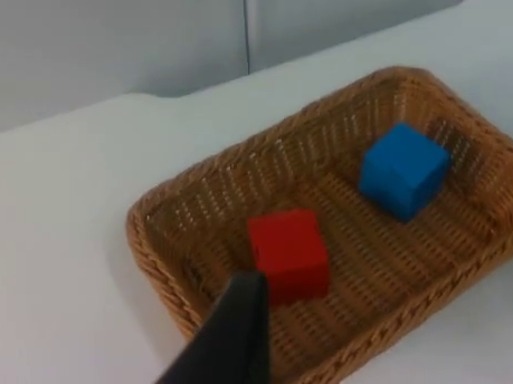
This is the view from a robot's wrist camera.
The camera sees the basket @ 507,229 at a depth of 53.7 centimetres.
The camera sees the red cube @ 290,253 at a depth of 48.6 centimetres.
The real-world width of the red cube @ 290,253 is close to 5.1 centimetres.
